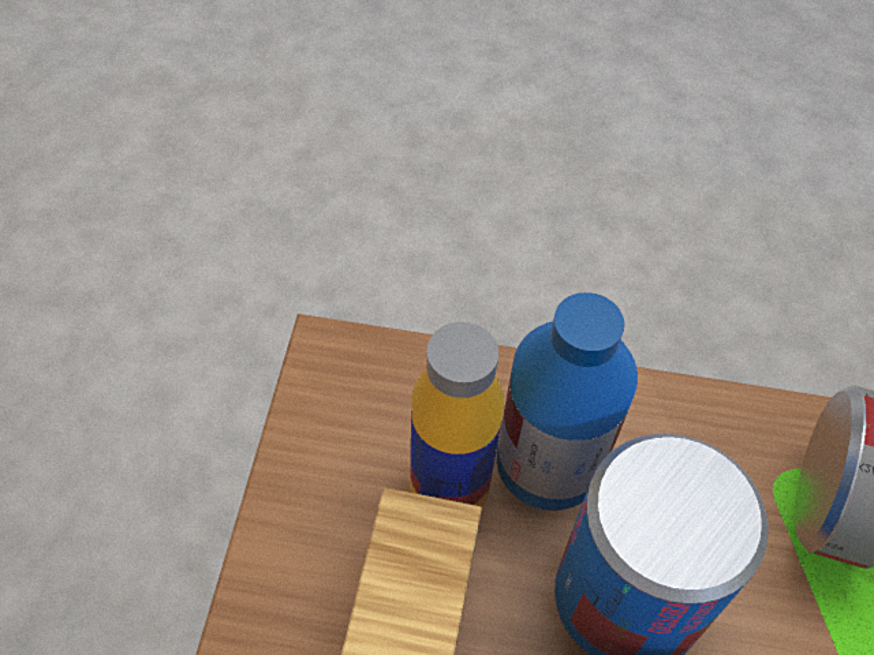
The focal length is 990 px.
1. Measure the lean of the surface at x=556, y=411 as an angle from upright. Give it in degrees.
approx. 31 degrees
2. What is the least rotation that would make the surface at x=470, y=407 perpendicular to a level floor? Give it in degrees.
approx. 17 degrees
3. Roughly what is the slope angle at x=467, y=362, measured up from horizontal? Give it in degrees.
approx. 0 degrees
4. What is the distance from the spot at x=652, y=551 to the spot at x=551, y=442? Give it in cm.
approx. 8.1cm
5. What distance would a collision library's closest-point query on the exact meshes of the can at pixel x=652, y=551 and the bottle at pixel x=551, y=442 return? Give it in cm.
approx. 1.6cm
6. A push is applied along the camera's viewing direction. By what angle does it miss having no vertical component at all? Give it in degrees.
approx. 56 degrees
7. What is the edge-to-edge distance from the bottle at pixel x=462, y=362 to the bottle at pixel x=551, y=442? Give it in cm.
approx. 0.6cm
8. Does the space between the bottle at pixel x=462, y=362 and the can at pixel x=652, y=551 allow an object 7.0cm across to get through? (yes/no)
no
